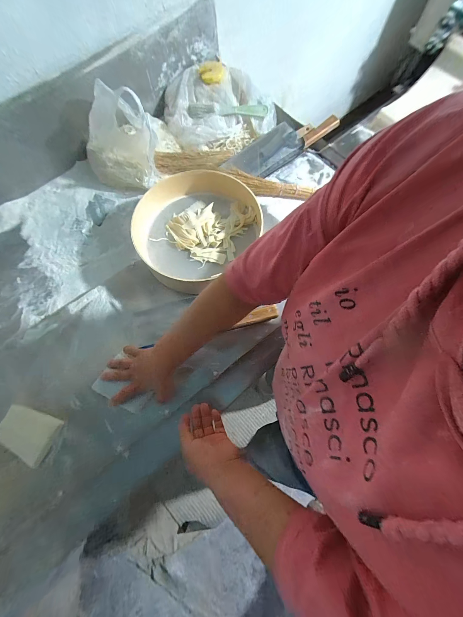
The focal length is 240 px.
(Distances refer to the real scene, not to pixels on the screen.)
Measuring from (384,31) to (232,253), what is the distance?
1.55 m

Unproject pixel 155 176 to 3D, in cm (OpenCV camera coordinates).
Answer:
(-20.5, -35.7, 65.9)

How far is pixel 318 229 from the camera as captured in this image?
0.25 m

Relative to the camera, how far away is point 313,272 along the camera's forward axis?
251mm

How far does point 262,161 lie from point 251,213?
0.18m

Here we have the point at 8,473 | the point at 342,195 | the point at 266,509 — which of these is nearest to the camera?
the point at 342,195

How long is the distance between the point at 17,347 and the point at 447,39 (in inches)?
75.28

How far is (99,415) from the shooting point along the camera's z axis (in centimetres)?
50.0

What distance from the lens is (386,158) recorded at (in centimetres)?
18.5

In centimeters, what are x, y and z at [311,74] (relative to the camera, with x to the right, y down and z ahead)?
(37.0, -108.5, 113.3)

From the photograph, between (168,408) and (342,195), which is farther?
(168,408)

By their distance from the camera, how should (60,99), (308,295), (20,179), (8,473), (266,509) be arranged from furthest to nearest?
1. (20,179)
2. (60,99)
3. (8,473)
4. (266,509)
5. (308,295)

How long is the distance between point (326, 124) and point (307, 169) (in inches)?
4.85

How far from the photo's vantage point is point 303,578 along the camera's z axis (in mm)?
246

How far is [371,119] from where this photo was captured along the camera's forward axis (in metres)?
1.17

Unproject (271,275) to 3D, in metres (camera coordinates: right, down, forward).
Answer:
(0.050, -0.042, 0.306)

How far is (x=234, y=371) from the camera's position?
544 millimetres

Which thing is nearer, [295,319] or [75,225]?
[295,319]

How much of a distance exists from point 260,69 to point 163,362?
3.777ft

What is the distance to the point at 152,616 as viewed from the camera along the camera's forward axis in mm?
958

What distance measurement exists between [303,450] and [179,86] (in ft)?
3.02

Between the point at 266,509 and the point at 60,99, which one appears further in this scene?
the point at 60,99

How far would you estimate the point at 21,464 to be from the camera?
1.563 ft
